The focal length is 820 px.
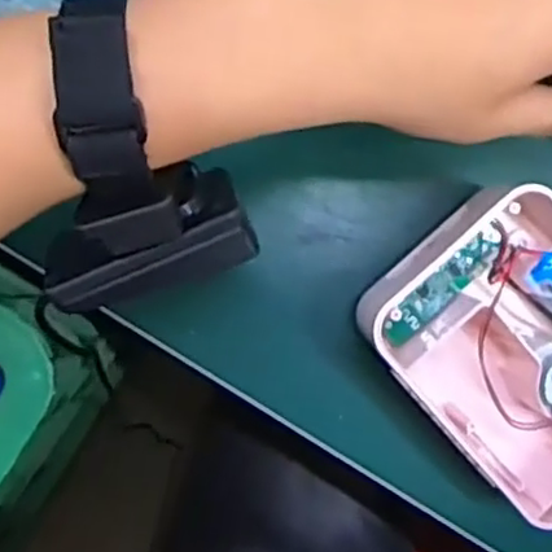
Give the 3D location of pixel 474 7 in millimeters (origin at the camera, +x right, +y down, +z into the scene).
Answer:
(65, -88, 259)

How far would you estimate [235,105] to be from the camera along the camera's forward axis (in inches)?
9.91

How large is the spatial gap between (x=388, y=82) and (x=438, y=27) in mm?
24

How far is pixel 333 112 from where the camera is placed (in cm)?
25.9

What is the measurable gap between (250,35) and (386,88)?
4.7 cm

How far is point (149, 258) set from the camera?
27.3 centimetres

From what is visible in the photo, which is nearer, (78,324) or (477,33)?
(477,33)

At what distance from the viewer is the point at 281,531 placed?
56.1 centimetres

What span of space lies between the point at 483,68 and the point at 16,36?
14.9 centimetres

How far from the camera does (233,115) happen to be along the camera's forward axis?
0.253 meters

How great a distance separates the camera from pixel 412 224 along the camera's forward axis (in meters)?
0.391

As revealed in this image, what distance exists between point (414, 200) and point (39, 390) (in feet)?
0.623

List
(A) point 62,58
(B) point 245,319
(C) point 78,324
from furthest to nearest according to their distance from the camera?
(C) point 78,324, (B) point 245,319, (A) point 62,58

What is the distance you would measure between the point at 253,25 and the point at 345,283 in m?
0.172

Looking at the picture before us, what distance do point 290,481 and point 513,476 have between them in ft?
0.718

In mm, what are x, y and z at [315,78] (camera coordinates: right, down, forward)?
(13, -62, 254)

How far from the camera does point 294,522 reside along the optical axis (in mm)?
566

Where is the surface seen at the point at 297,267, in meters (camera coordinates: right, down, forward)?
(0.011, -0.004, 0.391)

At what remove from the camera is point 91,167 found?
0.254 metres

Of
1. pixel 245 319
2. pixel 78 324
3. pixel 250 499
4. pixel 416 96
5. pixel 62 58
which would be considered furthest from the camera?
pixel 250 499

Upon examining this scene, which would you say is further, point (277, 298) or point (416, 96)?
point (277, 298)

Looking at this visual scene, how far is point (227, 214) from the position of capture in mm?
274

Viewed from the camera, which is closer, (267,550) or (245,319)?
(245,319)
